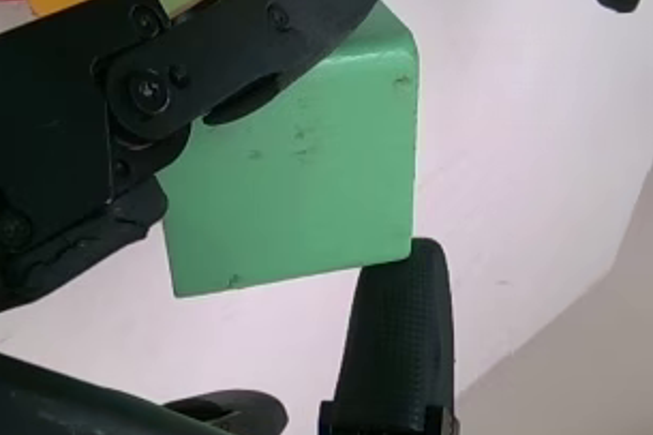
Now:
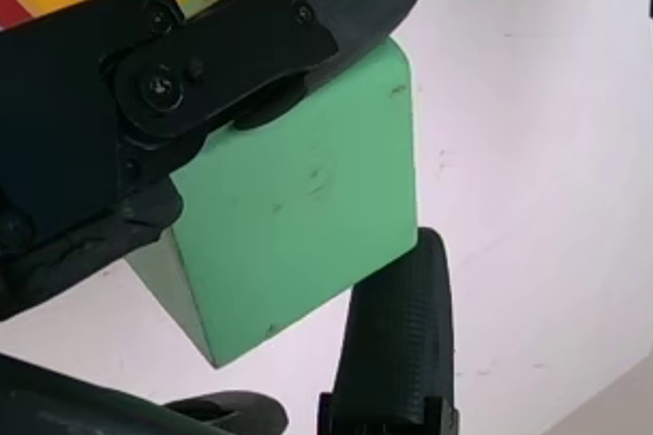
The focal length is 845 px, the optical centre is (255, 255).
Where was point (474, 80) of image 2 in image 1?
[419, 2]
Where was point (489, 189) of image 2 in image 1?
[442, 111]
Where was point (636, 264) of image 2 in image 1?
[594, 180]
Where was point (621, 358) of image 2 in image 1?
[586, 275]
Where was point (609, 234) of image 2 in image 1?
[564, 152]
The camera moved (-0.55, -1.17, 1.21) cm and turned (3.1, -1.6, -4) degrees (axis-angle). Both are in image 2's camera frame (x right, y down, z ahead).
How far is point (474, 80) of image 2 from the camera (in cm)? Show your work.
Same point in image 1: (419, 2)
Lens distortion: small
Corrected for the turn = (419, 2) rotated by (-3.1, 1.6, 4) degrees = (457, 62)
Parallax in y = 62 - 80 = -18 px
Pixels from centre = 62 - 255 = -193 px
Depth = (focal length × move down - pixels from centre × move ahead) / parallax = (845 × (-1.17) - (-193) × 1.21) / (-18) = (-988.65 - (-233.53)) / (-18) = -755.12 / (-18) = 42.0 cm
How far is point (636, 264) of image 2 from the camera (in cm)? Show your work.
Same point in image 1: (594, 180)
Lens distortion: small
Corrected for the turn = (594, 180) rotated by (-3.1, 1.6, 4) degrees = (624, 250)
Parallax in y = 250 - 264 = -14 px
Pixels from centre = 250 - 255 = -5 px
Depth = (focal length × move down - pixels from centre × move ahead) / parallax = (845 × (-1.17) - (-5) × 1.21) / (-14) = (-988.65 - (-6.05)) / (-14) = -982.6 / (-14) = 70.2 cm
